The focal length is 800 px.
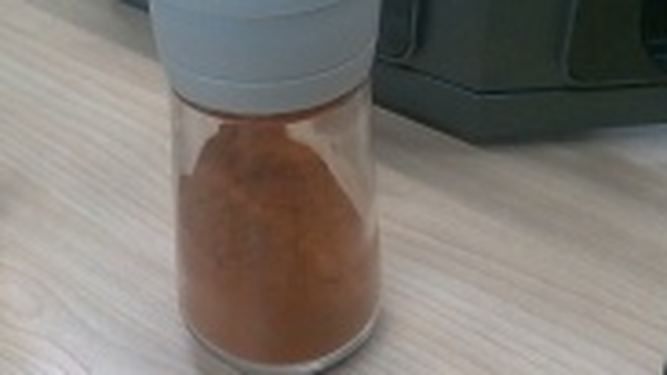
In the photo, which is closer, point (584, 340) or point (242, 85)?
point (242, 85)

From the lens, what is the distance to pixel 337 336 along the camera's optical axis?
0.818ft

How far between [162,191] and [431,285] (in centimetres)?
12.5

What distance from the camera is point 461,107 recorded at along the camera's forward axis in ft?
1.146

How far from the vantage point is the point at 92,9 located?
48.6 cm

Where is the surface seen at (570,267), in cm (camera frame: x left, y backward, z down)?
(-8.5, -30.2, 3.0)

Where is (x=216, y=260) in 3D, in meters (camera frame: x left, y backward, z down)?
(0.035, -0.231, 0.022)

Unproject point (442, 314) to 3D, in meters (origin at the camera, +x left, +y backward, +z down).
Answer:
(-0.037, -0.283, 0.045)

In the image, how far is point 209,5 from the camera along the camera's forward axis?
7.11 inches

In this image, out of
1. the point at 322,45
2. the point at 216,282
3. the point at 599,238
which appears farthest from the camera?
the point at 599,238

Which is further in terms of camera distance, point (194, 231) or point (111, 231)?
point (111, 231)

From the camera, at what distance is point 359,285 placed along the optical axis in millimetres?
248

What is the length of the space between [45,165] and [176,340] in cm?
13.0

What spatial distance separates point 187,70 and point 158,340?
11.8 cm

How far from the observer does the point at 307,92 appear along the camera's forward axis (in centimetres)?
19.6

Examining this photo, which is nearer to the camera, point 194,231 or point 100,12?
point 194,231

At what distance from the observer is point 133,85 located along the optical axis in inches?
16.21

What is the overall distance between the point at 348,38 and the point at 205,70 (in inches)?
1.37

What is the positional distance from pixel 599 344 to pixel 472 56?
4.90 inches

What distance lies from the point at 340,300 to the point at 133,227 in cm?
11.7

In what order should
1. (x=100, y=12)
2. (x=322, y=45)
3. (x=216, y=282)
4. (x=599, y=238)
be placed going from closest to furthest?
(x=322, y=45) → (x=216, y=282) → (x=599, y=238) → (x=100, y=12)

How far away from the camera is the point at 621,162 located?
1.156ft

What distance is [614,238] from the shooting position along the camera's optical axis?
1.030 ft
